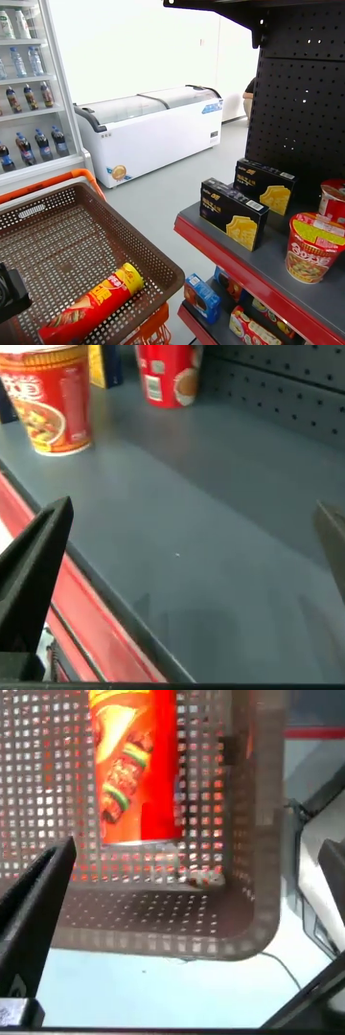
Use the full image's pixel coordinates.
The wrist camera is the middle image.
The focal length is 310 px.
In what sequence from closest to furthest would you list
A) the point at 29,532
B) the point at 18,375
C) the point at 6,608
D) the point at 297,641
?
the point at 6,608 → the point at 29,532 → the point at 297,641 → the point at 18,375

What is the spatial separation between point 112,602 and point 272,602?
0.108 meters

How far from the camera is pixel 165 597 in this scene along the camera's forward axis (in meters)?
0.216

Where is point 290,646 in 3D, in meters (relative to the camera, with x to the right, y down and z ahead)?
(0.071, 0.078, 0.193)

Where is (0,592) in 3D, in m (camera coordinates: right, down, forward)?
(-0.046, 0.020, 0.084)

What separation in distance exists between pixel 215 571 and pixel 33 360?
0.232m

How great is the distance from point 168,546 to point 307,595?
0.106 meters

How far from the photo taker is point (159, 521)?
272mm

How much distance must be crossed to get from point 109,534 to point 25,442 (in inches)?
7.52

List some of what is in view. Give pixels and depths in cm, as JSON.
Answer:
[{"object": "noodle cup", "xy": [49, 393], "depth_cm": 29.2}, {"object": "grey shelf", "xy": [201, 537], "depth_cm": 25.7}]

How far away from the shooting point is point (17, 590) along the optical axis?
0.263 ft

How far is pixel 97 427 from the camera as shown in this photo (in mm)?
392

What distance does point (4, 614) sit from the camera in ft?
0.241

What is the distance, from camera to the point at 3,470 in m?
0.336

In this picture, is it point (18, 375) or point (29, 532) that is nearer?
point (29, 532)

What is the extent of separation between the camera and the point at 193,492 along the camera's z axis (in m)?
0.299

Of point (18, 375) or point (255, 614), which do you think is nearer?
point (255, 614)

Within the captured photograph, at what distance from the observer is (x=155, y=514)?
27.7 cm
